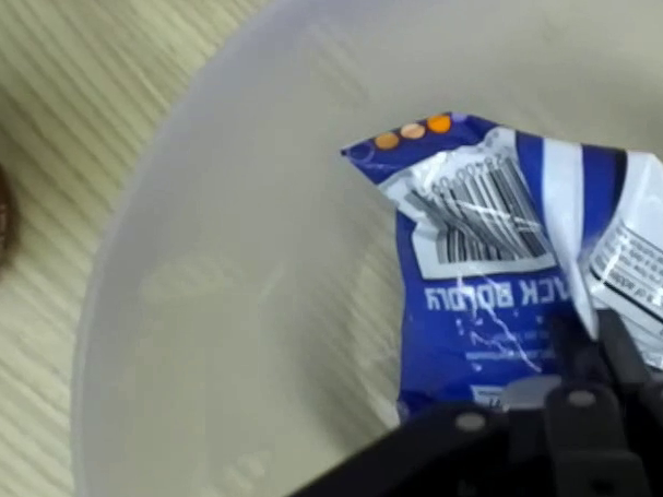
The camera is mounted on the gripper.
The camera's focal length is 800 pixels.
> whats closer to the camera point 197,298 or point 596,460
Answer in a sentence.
Point 596,460 sits closer.
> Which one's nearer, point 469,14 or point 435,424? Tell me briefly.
Going with point 435,424.
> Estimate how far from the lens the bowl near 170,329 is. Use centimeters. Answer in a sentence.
The depth is 15.8cm.
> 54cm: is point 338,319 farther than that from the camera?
no
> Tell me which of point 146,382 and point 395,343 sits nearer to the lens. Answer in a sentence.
Pretty sure it's point 146,382.
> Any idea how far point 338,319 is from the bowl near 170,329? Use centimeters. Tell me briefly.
approx 7.7cm
